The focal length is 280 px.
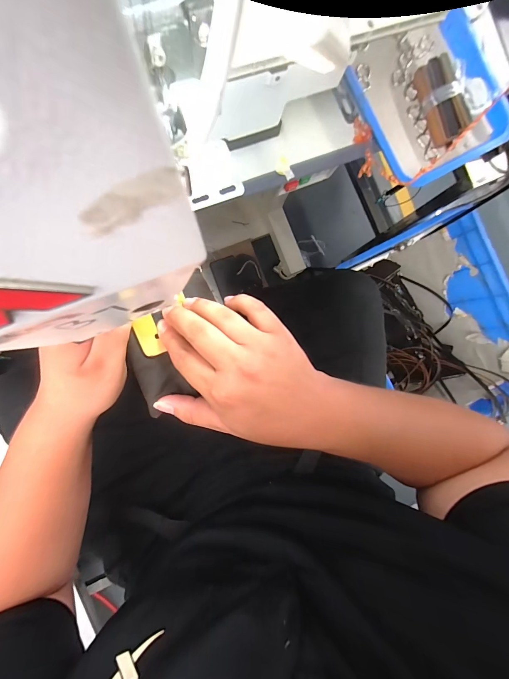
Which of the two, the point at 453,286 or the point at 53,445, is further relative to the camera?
the point at 453,286

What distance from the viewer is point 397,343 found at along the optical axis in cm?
114.2

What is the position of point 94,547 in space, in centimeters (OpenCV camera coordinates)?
(-22.8, 29.6, 40.5)

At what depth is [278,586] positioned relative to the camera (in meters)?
0.231

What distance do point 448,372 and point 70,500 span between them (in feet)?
4.268

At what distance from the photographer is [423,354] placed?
1054 millimetres

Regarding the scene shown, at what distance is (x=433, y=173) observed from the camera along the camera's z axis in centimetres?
43.0

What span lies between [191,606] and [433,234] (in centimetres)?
113.6

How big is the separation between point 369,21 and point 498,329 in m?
0.944

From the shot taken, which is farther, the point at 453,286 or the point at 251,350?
the point at 453,286

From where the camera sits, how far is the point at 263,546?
0.276 metres

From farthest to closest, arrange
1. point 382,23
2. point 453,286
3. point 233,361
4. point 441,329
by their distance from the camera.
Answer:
1. point 441,329
2. point 453,286
3. point 382,23
4. point 233,361

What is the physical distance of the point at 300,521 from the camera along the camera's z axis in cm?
30.2

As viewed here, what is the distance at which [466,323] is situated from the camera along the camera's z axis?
1007mm

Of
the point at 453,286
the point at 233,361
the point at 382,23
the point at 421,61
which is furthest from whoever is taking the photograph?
the point at 453,286

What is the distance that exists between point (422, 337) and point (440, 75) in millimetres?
845

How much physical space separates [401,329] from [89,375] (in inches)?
45.17

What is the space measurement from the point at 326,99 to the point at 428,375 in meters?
0.965

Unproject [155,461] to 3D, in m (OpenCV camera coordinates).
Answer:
(-0.151, 0.185, 0.432)

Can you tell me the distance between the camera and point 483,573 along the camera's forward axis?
0.195 meters

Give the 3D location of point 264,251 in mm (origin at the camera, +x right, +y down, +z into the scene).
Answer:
(39, -336, 1083)

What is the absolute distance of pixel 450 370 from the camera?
3.744 ft

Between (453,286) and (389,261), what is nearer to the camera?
(453,286)
